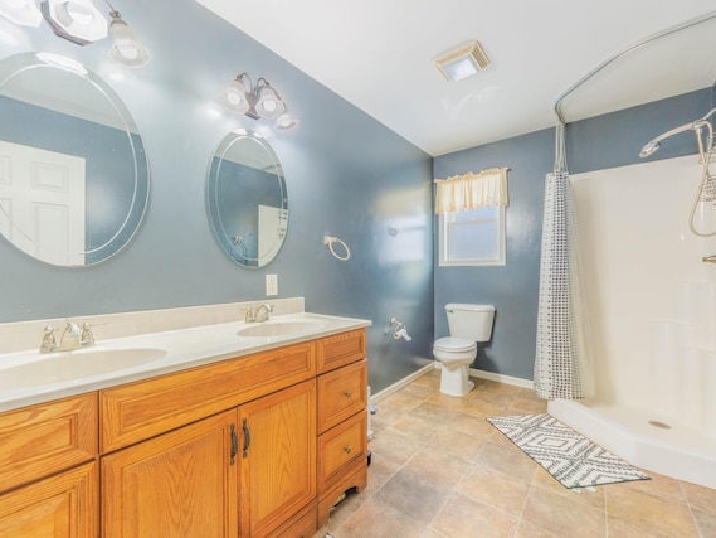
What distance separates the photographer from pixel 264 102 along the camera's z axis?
5.24 ft

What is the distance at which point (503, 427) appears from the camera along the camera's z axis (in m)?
2.20

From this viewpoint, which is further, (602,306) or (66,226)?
(602,306)

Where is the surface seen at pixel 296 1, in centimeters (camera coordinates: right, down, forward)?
(-31, -131, 146)

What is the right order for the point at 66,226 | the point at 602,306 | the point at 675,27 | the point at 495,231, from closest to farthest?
1. the point at 66,226
2. the point at 675,27
3. the point at 602,306
4. the point at 495,231

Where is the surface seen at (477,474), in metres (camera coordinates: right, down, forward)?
(0.66, 1.14, 1.71)

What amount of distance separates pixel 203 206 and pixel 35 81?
26.1 inches

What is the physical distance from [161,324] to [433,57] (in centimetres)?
211

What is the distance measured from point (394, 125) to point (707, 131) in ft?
7.11

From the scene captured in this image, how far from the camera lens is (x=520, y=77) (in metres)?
2.11

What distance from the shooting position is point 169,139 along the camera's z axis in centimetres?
132

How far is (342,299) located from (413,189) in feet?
5.00

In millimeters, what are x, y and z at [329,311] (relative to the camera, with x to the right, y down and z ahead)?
(-213, 303, 2132)

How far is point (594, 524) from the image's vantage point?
1.39m

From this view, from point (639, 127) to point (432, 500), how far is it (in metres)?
3.08

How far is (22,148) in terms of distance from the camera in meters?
0.96

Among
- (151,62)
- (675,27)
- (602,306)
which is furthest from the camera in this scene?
(602,306)

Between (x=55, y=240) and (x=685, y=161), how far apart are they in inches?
144

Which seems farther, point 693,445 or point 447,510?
point 693,445

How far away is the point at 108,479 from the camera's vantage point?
2.38ft

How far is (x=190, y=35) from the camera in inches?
54.9

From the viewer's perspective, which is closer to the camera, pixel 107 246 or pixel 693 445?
pixel 107 246

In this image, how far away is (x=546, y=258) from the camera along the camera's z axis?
2.44 m
